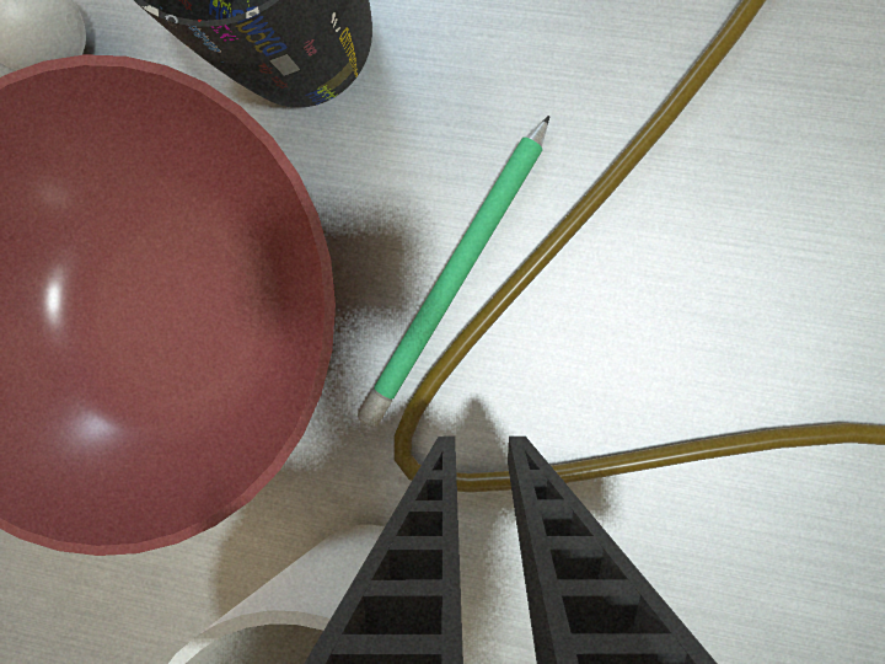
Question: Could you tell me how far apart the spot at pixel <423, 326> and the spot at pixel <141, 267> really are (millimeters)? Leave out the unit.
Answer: 106

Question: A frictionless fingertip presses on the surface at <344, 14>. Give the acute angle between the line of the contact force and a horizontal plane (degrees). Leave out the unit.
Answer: 3

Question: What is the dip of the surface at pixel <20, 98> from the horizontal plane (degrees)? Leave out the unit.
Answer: 67

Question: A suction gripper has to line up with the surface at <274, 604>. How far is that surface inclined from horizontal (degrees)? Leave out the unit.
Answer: 82

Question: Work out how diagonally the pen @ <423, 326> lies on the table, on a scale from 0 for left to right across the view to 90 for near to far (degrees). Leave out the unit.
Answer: 59

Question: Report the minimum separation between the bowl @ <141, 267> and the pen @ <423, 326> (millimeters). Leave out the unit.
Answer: 24

